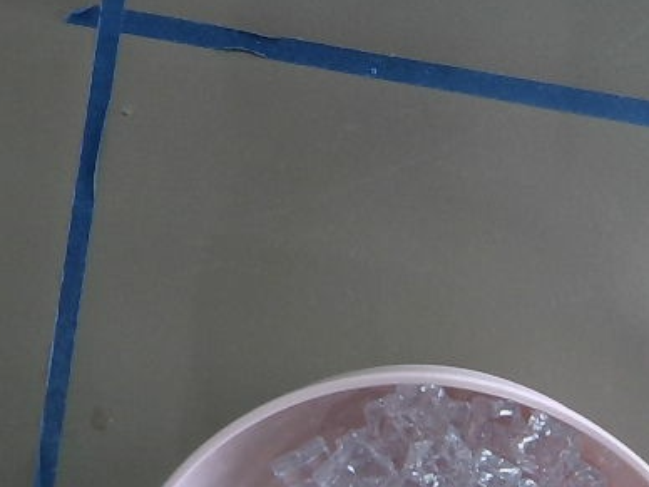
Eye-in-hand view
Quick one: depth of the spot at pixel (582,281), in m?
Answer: Roughly 0.313 meters.
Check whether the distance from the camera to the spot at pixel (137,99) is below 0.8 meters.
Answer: yes
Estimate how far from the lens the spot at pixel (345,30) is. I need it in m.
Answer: The depth is 0.318 meters.
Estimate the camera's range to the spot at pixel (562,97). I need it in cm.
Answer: Maybe 30.7 centimeters.
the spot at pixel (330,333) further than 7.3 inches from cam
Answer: yes
